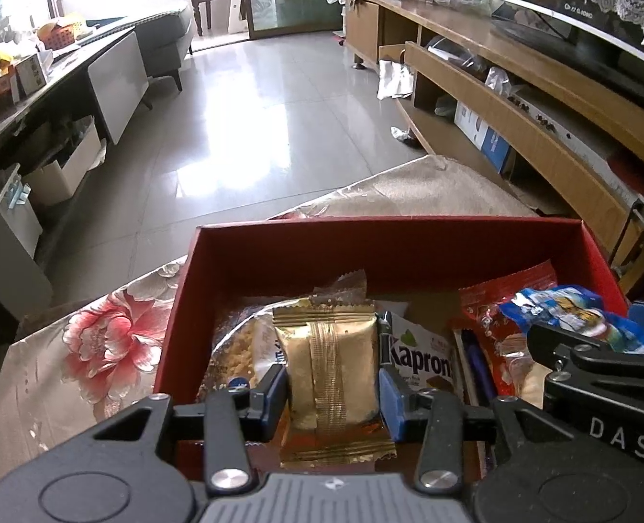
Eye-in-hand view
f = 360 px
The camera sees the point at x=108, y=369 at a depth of 225 millimetres.
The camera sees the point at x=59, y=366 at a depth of 224 millimetres.
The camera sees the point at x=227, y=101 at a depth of 1247 millimetres.
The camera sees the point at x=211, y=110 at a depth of 1201 millimetres.
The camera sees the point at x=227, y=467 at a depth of 62 millimetres.
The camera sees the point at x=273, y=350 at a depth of 171 millimetres.
